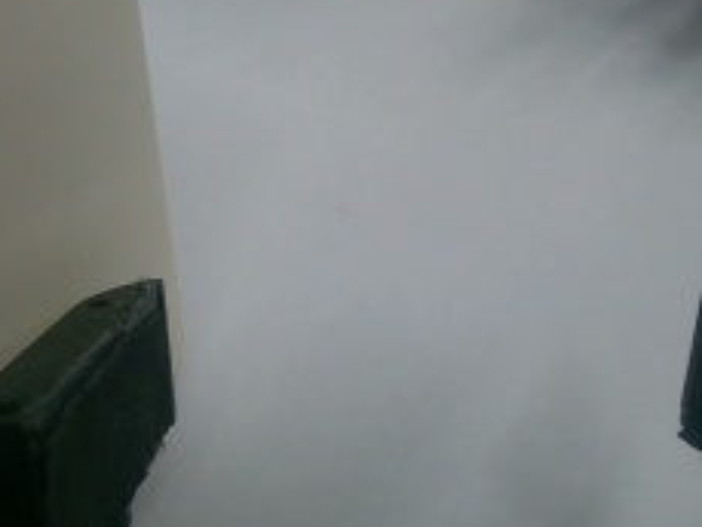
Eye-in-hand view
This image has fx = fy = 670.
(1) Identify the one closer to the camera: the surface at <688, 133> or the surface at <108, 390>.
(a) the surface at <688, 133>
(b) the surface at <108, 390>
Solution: b
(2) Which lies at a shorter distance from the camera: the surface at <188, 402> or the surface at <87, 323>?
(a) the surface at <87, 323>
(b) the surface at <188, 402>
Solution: a
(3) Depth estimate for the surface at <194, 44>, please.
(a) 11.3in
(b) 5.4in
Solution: a
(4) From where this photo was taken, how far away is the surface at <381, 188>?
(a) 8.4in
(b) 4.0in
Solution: a
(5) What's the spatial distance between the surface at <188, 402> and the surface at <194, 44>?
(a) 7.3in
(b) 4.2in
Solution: a
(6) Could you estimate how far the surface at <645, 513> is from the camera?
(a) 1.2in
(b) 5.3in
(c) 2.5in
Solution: b
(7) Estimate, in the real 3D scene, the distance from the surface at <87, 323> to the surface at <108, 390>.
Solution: 0.4in
